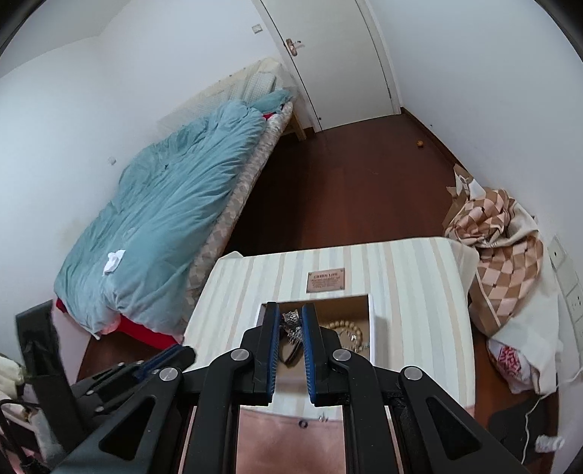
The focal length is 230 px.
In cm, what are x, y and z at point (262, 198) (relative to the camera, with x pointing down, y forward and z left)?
(-27.7, 166.9, 20.6)

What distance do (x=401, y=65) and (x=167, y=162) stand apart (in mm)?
2093

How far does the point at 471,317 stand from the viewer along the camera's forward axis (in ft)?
1.817

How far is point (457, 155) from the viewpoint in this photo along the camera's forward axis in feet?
3.448

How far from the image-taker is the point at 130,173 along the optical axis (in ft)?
5.345

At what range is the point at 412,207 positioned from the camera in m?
1.080

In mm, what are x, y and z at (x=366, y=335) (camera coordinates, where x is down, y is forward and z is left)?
(153, 328, -117)

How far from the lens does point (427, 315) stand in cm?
30.9

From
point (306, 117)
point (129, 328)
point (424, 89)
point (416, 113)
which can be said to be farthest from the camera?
point (306, 117)

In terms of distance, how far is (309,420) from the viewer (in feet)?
0.862

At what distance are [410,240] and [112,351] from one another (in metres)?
1.886

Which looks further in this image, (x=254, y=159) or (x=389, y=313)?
(x=254, y=159)

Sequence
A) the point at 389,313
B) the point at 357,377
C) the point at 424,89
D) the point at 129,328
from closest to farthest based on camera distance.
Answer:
the point at 357,377
the point at 389,313
the point at 129,328
the point at 424,89

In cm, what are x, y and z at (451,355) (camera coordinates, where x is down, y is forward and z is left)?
(16.9, 24.7, -23.5)

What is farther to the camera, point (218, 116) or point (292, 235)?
point (218, 116)

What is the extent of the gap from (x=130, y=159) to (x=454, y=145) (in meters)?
2.888

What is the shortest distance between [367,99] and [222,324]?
2.302 meters

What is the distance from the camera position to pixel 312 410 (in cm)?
27.4

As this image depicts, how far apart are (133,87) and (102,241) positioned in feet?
6.698

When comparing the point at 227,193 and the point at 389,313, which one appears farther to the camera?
the point at 227,193

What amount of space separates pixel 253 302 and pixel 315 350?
41.1 cm

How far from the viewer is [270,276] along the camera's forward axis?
499mm

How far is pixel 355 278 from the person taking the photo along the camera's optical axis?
0.413 metres
